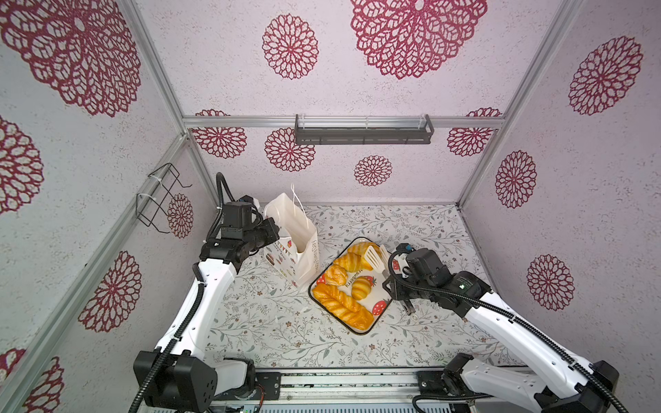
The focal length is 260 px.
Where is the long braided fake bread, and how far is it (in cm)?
(344, 307), 88.0 cm
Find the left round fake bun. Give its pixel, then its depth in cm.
(336, 275), 95.1 cm
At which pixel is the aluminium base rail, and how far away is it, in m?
(276, 391), 0.745 m
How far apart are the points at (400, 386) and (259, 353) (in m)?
0.45
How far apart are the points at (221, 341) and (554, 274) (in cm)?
106.7
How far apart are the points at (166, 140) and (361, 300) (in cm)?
88.2
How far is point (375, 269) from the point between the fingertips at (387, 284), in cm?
5.6
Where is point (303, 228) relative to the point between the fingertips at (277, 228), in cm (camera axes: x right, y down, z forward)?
6.9, 0.0, 10.9
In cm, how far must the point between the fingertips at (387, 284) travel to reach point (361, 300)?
18.9
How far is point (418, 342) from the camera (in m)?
0.84
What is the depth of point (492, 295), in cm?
49.5
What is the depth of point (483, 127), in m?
0.99
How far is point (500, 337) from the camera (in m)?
0.47
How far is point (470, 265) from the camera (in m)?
1.03
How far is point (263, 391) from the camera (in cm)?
74.4
